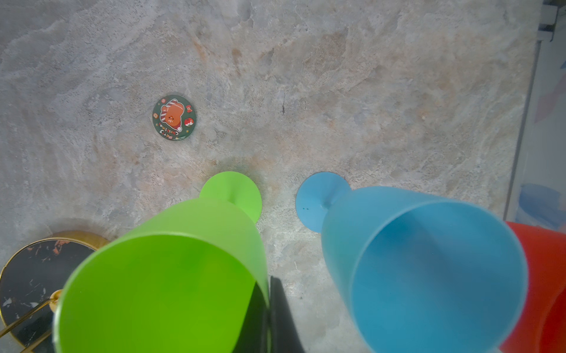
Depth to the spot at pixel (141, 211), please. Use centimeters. 24.9
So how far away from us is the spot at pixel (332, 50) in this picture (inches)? 9.5
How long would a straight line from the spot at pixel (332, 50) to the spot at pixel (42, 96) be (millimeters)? 347
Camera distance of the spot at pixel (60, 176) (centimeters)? 24.0
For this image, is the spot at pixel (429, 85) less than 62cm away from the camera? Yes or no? Yes.
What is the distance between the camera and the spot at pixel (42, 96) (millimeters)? 231
